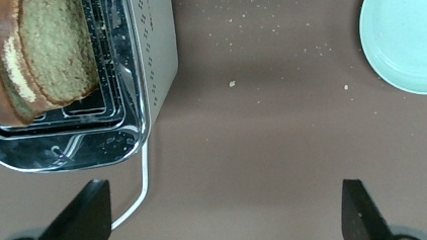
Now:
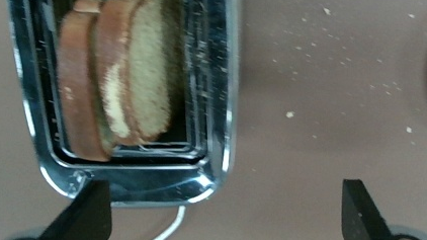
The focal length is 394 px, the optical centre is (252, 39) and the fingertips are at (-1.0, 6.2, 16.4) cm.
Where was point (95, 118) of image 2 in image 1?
[5, 88]
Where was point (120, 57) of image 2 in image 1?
[14, 30]
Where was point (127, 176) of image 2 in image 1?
[56, 142]
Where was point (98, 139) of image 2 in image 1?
[12, 106]
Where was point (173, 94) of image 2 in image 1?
[90, 66]
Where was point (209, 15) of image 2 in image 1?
out of view
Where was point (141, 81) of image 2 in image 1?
[43, 52]
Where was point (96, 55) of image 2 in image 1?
out of view
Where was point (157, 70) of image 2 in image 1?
[65, 44]
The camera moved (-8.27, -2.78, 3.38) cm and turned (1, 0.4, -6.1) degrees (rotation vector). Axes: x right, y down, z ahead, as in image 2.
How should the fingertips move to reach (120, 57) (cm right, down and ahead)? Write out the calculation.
Same point in image 1: (14, 30)
Lens distortion: small
Without the rotation = (14, 30) rotated by (-1, -0.4, 6.1) degrees = (12, 11)
Shift in x = 12 − 120 = -108 px
Pixels from centre = 12 − 252 = -240 px
Depth = (focal length × move right − pixels from centre × move ahead) / shift = (394 × (-8.27) − (-240) × 3.38) / (-108) = (-3258.38 − (-811.2)) / (-108) = -2447.18 / (-108) = 22.7 cm
Right of the camera = (x − centre x) × depth / focal length = (120 − 252) × 22.7 / 394 = -7.6 cm
Down from the camera = (y − centre y) × depth / focal length = (57 − 39) × 22.7 / 394 = 1.0 cm
From the fingertips = (right, down, depth) − fingertips = (-7.6, 1.0, 22.7) − (-1.0, 6.2, 16.4) = (-6.6, -5.2, 6.3) cm
Between the fingers? no
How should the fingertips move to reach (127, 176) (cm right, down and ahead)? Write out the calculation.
Same point in image 1: (56, 142)
Lens distortion: small
Without the rotation = (56, 142) rotated by (-1, -0.4, 6.1) degrees = (41, 128)
Shift in x = 41 − 127 = -86 px
Pixels from centre = 41 − 252 = -211 px
Depth = (focal length × move right − pixels from centre × move ahead) / shift = (394 × (-8.27) − (-211) × 3.38) / (-86) = (-3258.38 − (-713.18)) / (-86) = -2545.2 / (-86) = 29.6 cm
Right of the camera = (x − centre x) × depth / focal length = (127 − 252) × 29.6 / 394 = -9.4 cm
Down from the camera = (y − centre y) × depth / focal length = (176 − 39) × 29.6 / 394 = 10.3 cm
From the fingertips = (right, down, depth) − fingertips = (-9.4, 10.3, 29.6) − (-1.0, 6.2, 16.4) = (-8.4, 4.1, 13.2) cm
Between the fingers? no
